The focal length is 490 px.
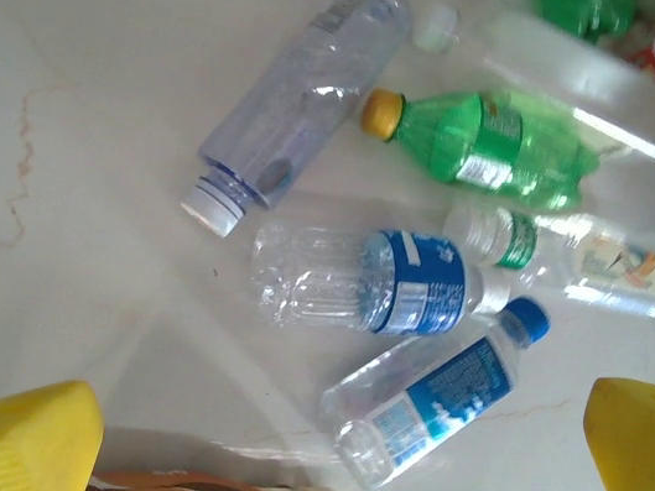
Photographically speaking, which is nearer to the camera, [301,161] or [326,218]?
[301,161]

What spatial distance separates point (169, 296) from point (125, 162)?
0.084 metres

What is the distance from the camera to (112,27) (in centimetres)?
28.7

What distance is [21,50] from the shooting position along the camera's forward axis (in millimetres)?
273

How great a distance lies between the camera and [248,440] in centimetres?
30.8

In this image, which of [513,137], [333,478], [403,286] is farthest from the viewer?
[333,478]

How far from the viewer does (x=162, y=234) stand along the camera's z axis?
0.965 ft

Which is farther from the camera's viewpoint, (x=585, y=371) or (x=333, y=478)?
(x=585, y=371)

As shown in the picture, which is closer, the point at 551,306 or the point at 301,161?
the point at 301,161

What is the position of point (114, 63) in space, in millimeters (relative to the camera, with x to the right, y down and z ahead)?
(-128, -109, 287)

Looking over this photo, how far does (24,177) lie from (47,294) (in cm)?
6.8

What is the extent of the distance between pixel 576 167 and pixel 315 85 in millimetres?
188

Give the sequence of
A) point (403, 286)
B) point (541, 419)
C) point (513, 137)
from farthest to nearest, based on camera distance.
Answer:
point (541, 419) > point (513, 137) > point (403, 286)

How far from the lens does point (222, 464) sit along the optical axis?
30.3 cm

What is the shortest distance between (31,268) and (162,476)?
0.445 ft

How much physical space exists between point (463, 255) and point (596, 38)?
0.199m

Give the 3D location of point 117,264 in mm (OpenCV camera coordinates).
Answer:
(-123, 11, 287)

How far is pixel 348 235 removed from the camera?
31.8 cm

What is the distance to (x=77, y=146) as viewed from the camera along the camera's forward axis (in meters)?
0.281

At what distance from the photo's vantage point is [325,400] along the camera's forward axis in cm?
31.7

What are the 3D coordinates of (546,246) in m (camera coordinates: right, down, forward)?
(0.143, 0.001, 0.315)

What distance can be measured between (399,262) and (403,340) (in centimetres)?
8.4

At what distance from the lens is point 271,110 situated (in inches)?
10.43
